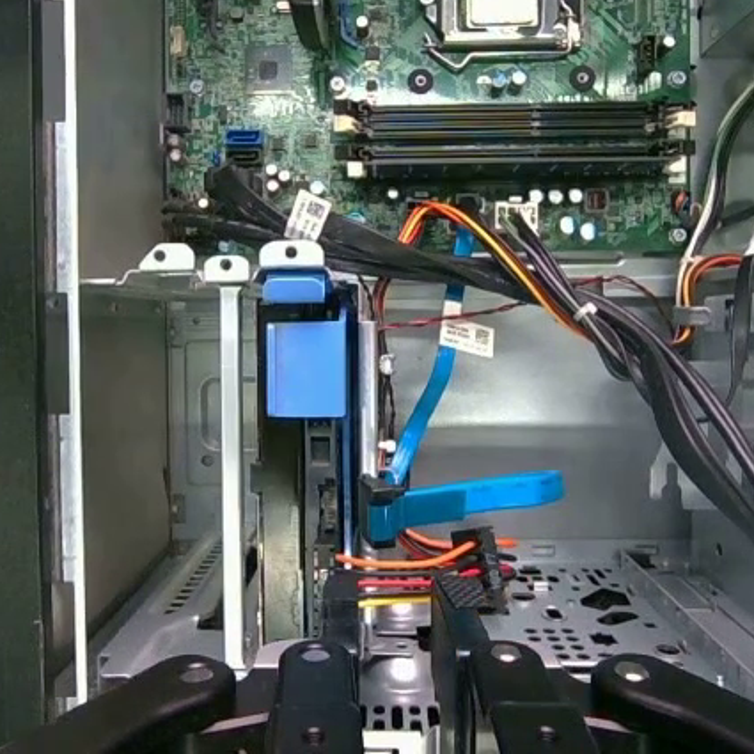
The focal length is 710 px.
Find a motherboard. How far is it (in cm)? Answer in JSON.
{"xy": [485, 57], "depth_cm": 32.7}
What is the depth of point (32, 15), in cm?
17.9
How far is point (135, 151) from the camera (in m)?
0.282
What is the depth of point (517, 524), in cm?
35.0
